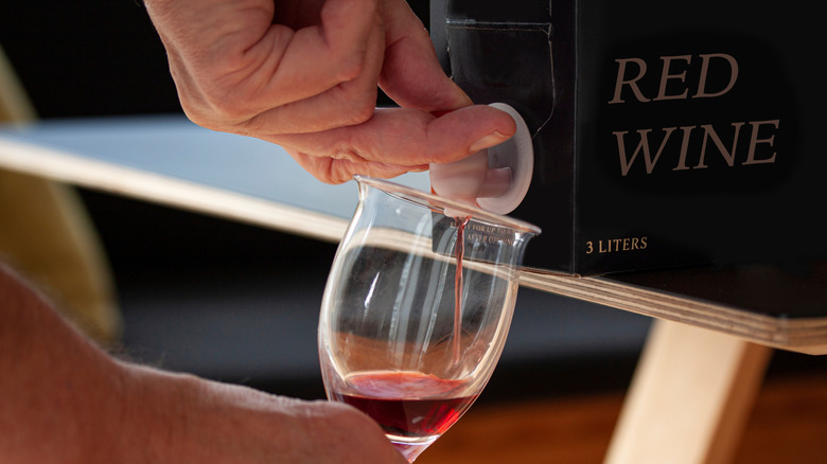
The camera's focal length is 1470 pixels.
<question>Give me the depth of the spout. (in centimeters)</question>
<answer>57.4</answer>
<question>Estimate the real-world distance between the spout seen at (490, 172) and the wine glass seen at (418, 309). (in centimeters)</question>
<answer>9.2</answer>
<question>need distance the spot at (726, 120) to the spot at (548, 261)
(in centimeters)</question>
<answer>9.1</answer>
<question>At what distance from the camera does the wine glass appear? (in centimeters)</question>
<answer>50.2</answer>
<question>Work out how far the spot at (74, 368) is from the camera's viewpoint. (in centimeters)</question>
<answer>44.6</answer>
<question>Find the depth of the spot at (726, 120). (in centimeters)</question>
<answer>58.5</answer>
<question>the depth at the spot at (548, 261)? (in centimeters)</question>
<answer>58.3</answer>
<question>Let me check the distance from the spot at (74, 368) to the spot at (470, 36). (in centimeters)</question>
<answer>23.0</answer>
